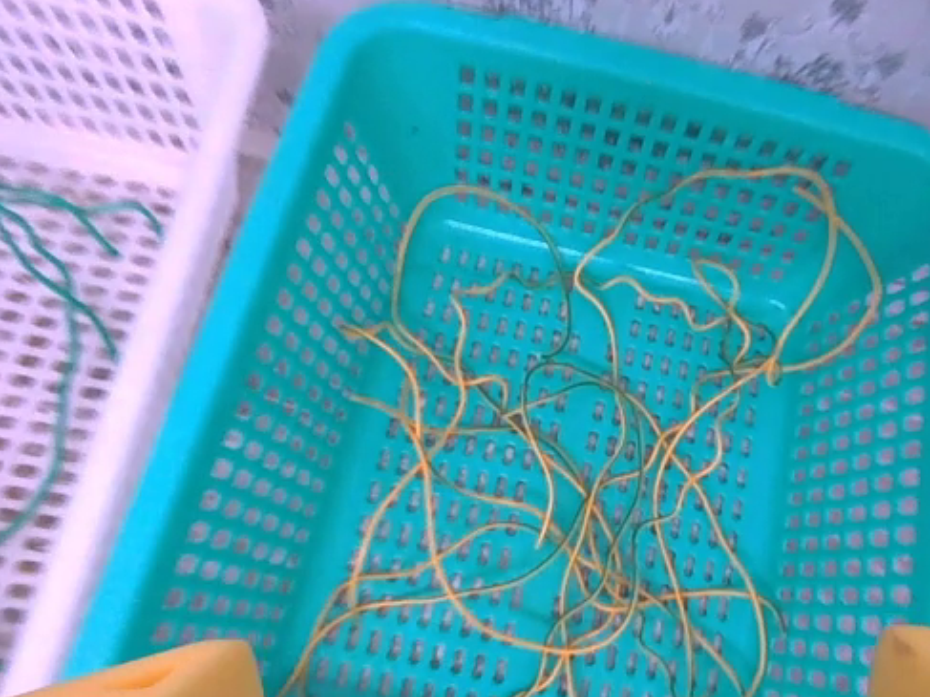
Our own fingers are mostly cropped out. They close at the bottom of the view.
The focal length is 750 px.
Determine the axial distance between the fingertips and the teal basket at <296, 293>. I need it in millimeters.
191 mm.

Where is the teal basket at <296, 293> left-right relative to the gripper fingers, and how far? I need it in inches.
Left 3.7 in.

